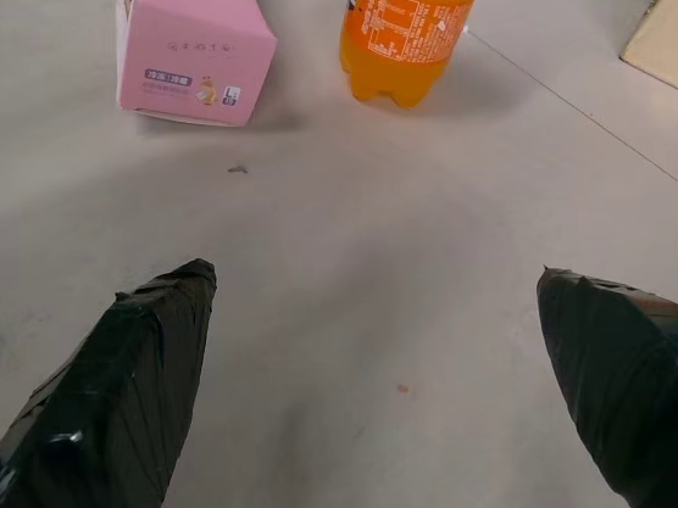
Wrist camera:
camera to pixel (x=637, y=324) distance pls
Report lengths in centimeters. 7.3 centimeters.
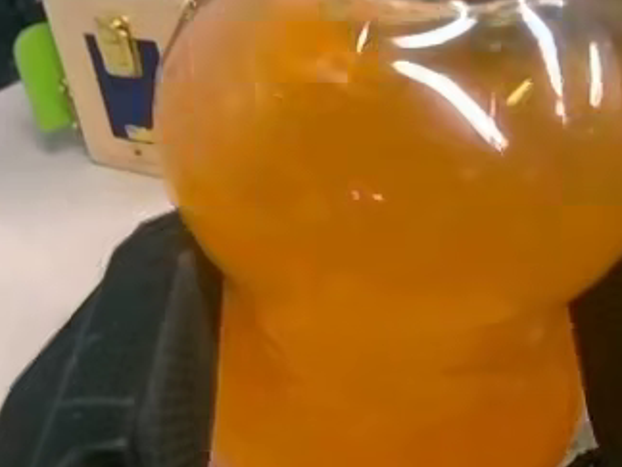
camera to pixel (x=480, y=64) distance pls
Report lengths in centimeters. 6.6 centimeters.
